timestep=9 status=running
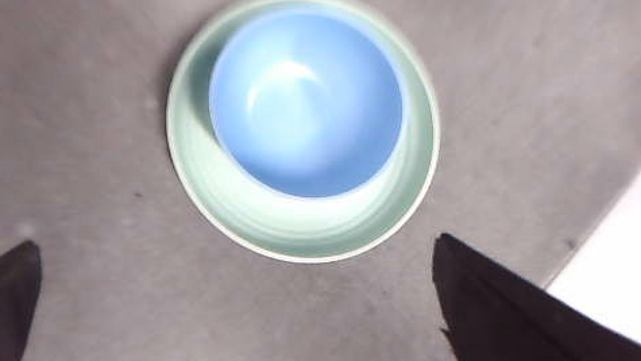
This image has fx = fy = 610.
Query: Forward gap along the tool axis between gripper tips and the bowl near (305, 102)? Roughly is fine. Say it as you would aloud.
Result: Thirty-three centimetres.
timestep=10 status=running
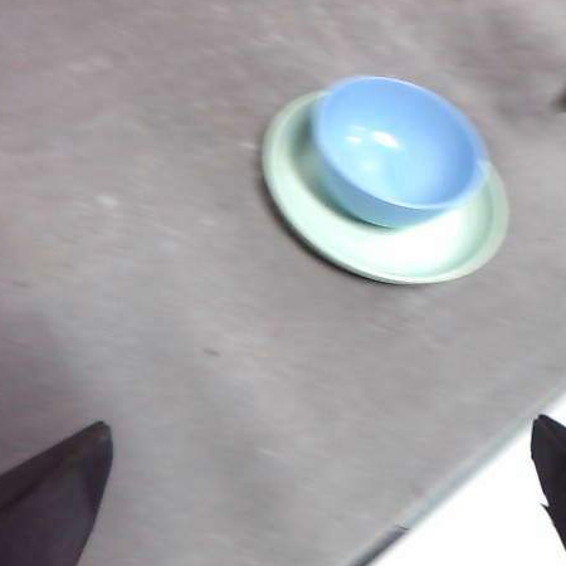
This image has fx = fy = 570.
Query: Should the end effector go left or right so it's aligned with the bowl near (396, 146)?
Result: Right.
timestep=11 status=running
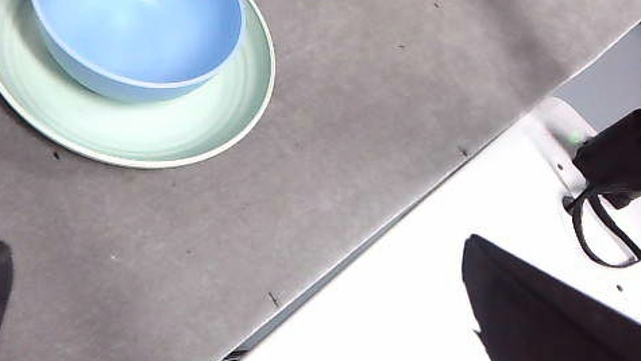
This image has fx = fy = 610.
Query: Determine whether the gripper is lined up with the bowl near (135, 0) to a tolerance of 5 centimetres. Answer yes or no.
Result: No.
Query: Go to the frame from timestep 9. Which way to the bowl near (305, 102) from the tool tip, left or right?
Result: Right.
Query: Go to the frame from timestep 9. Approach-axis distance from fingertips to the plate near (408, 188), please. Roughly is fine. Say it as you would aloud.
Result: Thirty-one centimetres.
